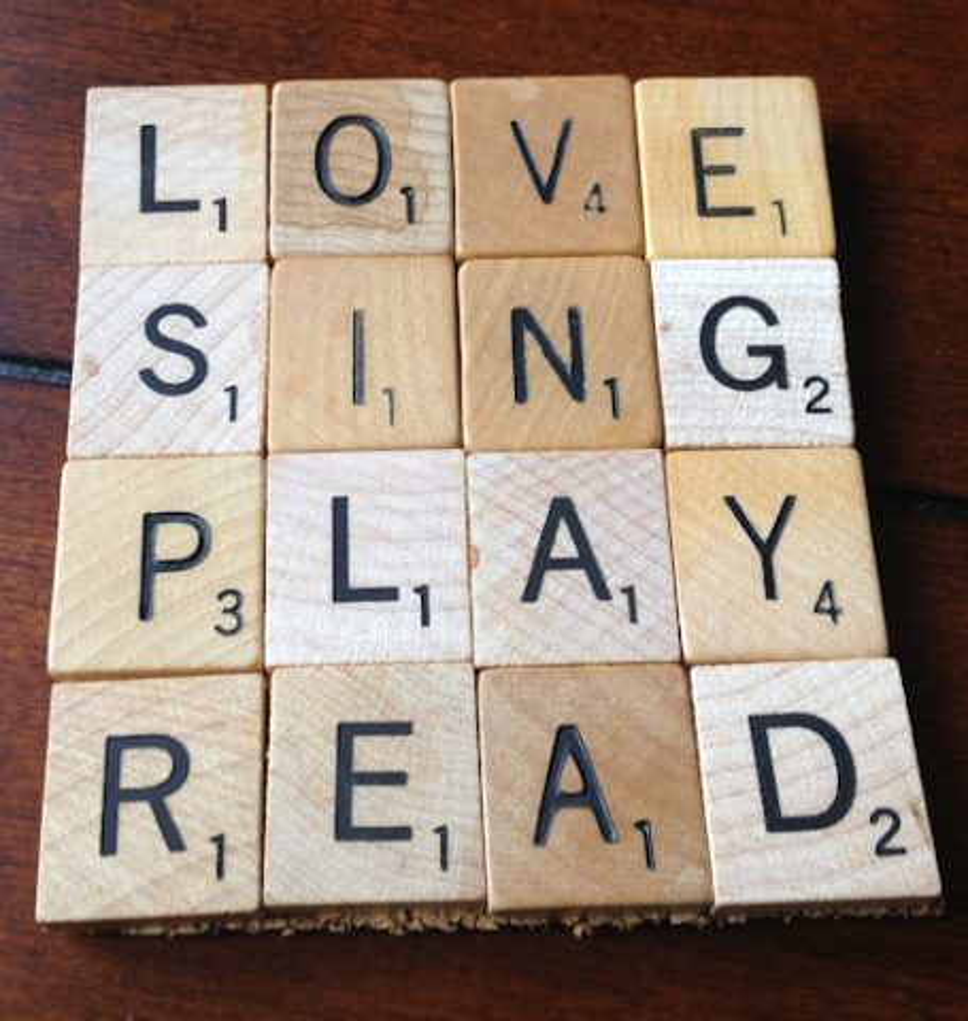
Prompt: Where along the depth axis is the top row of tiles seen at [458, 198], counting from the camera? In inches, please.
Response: Its depth is about 6.5 in.

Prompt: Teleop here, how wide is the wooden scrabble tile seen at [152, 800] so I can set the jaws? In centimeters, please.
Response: It's about 1.9 cm across.

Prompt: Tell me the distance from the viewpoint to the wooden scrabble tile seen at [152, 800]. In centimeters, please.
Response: 14.6 cm.

